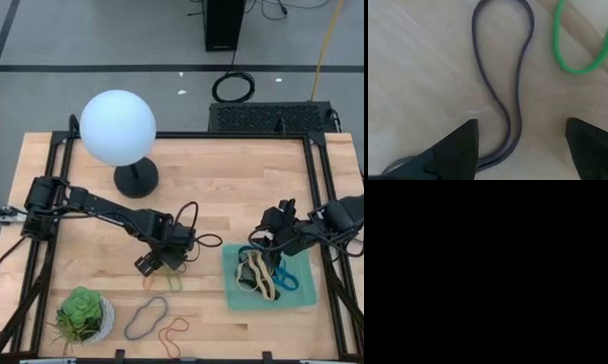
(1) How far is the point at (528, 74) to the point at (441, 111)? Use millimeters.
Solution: 42 mm
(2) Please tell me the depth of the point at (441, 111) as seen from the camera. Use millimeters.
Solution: 100 mm
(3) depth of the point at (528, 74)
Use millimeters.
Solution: 95 mm
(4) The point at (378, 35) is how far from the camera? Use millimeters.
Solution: 96 mm
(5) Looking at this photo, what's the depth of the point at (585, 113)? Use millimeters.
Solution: 96 mm
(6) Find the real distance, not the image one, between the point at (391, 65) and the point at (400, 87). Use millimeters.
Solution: 10 mm
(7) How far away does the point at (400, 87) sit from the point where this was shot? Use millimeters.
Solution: 99 mm
